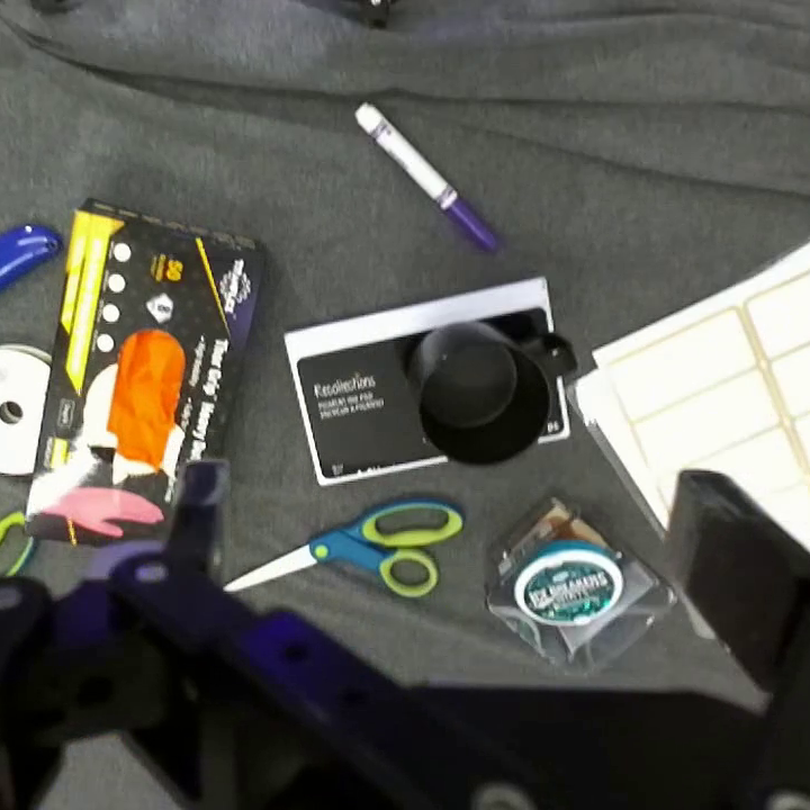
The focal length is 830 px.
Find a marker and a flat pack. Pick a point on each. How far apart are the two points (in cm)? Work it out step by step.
Marker: at (422, 169), depth ≈ 58.8 cm
Flat pack: at (359, 415), depth ≈ 63.6 cm
Offset in the image plane ≈ 18.1 cm
Depth offset = 63.6 - 58.8 = 4.8 cm
Straight-line distance = √(offset in the image plane² + depth offset²) = √(18.1² + 4.8²) = 18.7 cm
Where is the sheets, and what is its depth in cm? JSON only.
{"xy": [800, 381], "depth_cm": 61.8}
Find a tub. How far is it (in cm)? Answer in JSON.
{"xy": [568, 586], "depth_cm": 61.3}
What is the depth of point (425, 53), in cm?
56.5
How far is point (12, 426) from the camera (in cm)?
65.5
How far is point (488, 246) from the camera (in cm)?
60.2
